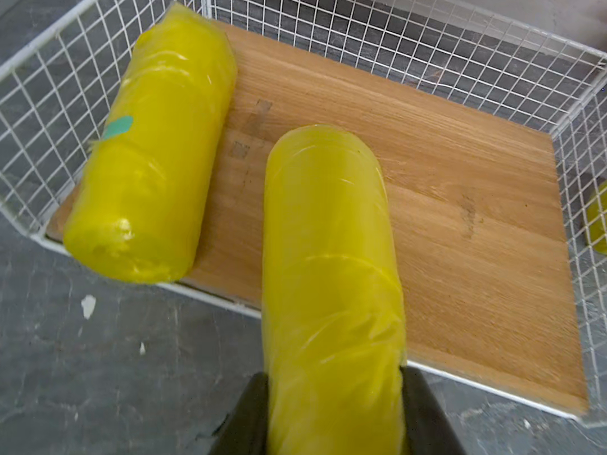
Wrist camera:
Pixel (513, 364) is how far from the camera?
It's roughly 19.8 cm from the lens.
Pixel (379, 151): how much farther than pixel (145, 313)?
I'd say 5.2 cm.
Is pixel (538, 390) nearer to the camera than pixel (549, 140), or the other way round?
pixel (538, 390)
